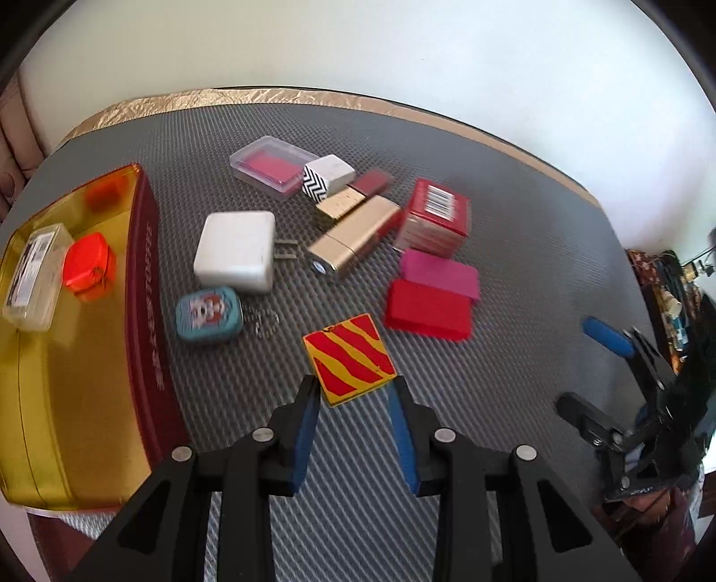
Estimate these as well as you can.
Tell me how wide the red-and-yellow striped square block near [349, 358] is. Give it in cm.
That'd be about 3.2 cm.
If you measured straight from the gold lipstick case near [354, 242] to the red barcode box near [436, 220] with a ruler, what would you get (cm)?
Close to 6.0 cm.
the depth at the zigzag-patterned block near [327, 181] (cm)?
It's 19.7 cm away.
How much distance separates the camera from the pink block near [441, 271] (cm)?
Around 19.4 cm.
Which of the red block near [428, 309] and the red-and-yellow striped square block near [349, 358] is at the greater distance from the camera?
My answer is the red block.
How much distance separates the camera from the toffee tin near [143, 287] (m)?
0.132 m, roughly.
